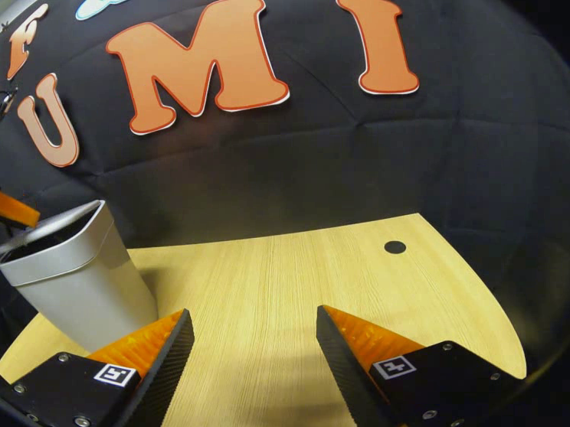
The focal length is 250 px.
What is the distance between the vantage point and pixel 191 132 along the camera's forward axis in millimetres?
481

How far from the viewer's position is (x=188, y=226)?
63.6 centimetres

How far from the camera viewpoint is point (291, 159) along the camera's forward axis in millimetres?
546

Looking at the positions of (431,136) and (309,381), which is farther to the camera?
(431,136)

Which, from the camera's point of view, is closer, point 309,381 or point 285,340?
point 309,381

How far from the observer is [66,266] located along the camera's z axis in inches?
9.02

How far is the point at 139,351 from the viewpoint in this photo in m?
0.083

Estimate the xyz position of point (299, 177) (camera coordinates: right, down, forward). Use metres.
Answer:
(0.035, -0.096, 0.575)

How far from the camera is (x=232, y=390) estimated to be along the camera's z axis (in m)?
0.294

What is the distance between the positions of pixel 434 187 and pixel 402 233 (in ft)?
0.612

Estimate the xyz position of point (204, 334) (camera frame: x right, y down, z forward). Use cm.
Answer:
(-15.0, 27.5, 41.7)

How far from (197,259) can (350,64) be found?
66.5 cm

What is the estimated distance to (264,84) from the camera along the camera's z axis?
43.4cm

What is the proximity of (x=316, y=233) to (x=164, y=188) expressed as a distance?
427mm

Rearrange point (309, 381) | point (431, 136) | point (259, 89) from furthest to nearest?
point (431, 136) → point (259, 89) → point (309, 381)

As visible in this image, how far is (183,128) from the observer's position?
18.63 inches

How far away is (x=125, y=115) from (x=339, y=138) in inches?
19.53
